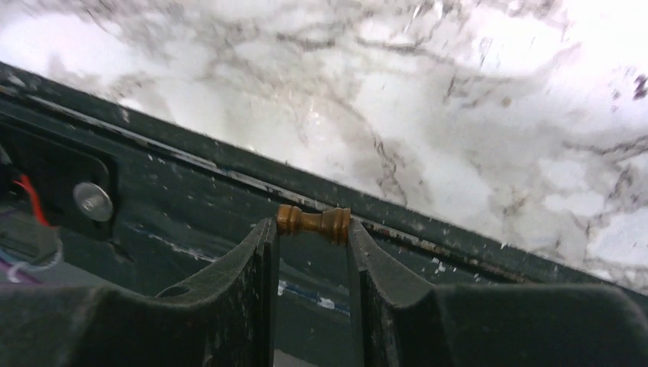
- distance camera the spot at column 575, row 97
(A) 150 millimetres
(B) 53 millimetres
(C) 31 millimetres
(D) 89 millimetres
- (A)
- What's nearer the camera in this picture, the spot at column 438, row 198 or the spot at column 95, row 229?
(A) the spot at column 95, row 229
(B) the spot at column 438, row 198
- (B)
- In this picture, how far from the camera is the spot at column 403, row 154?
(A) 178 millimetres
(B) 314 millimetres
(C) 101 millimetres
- (A)
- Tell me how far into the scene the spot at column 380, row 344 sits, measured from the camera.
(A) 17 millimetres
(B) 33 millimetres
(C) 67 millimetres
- (C)
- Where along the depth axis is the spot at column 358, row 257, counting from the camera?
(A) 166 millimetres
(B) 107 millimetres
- (B)
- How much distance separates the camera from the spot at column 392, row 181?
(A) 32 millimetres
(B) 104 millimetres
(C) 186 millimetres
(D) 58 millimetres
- (C)
